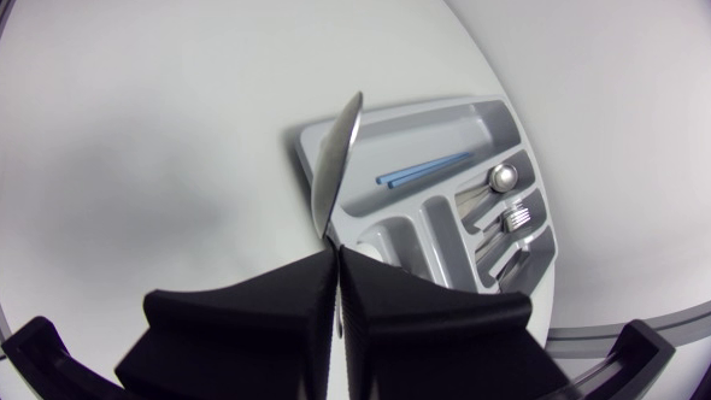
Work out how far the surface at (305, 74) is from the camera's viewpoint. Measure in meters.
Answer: about 0.258 meters
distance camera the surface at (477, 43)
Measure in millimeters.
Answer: about 534 millimeters
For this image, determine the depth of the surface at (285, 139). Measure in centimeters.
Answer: about 23.2 centimeters
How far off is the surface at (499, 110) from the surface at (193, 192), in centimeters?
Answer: about 43.2 centimeters
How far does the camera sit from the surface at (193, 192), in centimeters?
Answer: about 18.3 centimeters
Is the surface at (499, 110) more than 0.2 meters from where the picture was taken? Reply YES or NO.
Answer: YES
